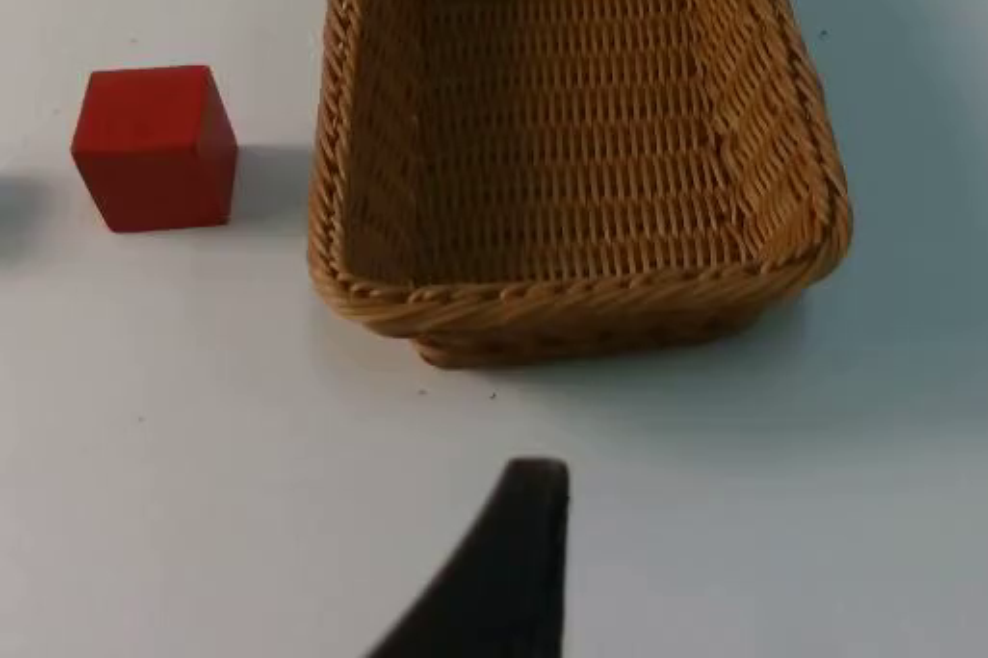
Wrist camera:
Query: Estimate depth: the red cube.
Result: About 18.6 inches from the camera.
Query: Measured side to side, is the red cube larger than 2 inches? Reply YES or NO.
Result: YES
